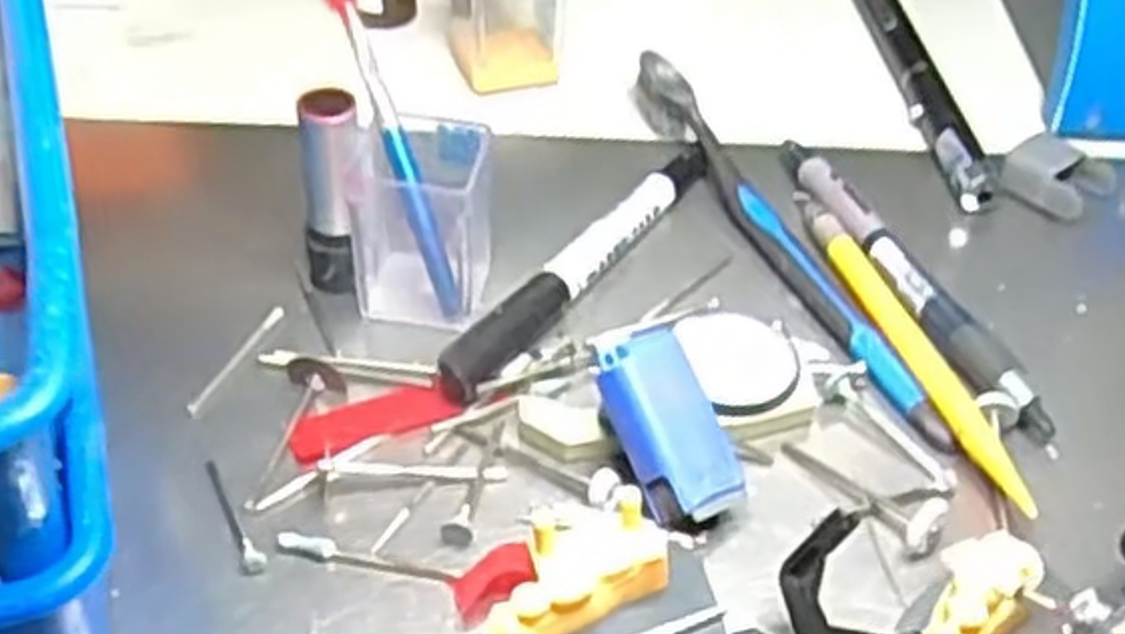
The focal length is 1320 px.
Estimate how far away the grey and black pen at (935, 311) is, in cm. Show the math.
Edge pixels: (793, 143), (1050, 441)
Actual span parallel to the image plane ≈ 11.7 cm
Span in the image = √((1050 − 793)² + (441 − 143)²) = 394 px
Distance = focal length × actual span ÷ span in the image = 1320 × 11.7 ÷ 394 = 39.2 cm
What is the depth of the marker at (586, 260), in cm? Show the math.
Edge pixels: (440, 389), (702, 156)
Actual span parallel to the image plane ≈ 10.4 cm
Span in the image = √((702 − 440)² + (389 − 156)²) = 351 px
Distance = focal length × actual span ÷ span in the image = 1320 × 10.4 ÷ 351 = 39.1 cm
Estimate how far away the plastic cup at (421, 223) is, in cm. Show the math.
Edge pixels: (422, 120), (421, 326)
Actual span parallel to the image plane ≈ 5.8 cm
Span in the image = √((422 − 421)² + (326 − 120)²) = 206 px
Distance = focal length × actual span ÷ span in the image = 1320 × 5.8 ÷ 206 = 37.2 cm
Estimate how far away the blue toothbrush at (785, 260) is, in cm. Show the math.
Edge pixels: (638, 57), (940, 450)
Actual span parallel to the image plane ≈ 15.0 cm
Span in the image = √((940 − 638)² + (450 − 57)²) = 496 px
Distance = focal length × actual span ÷ span in the image = 1320 × 15.0 ÷ 496 = 39.9 cm
